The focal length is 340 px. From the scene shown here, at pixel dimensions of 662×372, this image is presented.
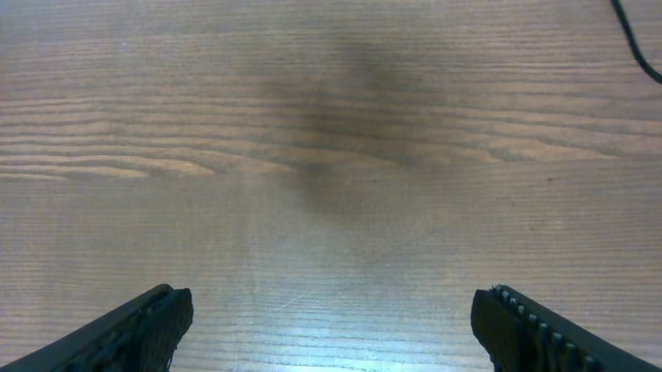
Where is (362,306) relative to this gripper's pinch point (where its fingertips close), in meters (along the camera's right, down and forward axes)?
(0.024, 0.064, 0.177)

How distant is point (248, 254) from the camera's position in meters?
0.28

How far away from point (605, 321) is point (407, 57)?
27.4cm

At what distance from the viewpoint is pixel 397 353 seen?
26.4 cm

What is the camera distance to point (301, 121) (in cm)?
30.4

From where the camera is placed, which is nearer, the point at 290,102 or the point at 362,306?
the point at 362,306

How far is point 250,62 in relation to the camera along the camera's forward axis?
1.044ft

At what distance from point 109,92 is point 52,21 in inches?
4.17

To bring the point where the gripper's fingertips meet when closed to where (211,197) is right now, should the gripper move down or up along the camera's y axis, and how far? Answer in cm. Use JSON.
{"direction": "up", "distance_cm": 2.4}

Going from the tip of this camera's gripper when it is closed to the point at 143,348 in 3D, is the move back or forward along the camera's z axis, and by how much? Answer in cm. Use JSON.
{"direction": "back", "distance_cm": 2.1}

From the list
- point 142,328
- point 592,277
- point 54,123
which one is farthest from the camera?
point 54,123

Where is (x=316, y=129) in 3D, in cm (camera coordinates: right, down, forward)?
(-1.6, -5.1, 30.2)

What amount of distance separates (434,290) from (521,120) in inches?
6.60

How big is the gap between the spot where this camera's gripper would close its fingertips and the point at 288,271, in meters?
0.19

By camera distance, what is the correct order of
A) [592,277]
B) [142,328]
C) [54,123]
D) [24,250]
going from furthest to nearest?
[54,123], [24,250], [592,277], [142,328]

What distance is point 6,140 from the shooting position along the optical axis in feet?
1.03

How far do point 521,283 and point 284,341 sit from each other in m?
0.20

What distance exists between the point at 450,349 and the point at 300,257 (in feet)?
0.46

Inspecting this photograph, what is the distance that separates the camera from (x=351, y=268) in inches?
10.96

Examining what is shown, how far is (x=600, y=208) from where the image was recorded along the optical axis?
10.93 inches

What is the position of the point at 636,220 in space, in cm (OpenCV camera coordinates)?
(25.0, 2.8, 27.4)

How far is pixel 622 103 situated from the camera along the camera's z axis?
293mm

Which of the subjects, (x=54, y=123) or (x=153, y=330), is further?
(x=54, y=123)

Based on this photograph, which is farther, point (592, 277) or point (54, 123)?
point (54, 123)

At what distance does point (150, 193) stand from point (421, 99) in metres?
0.26

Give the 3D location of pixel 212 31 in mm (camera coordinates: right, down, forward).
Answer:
(-118, -152, 327)

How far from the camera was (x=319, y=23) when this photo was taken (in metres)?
0.32
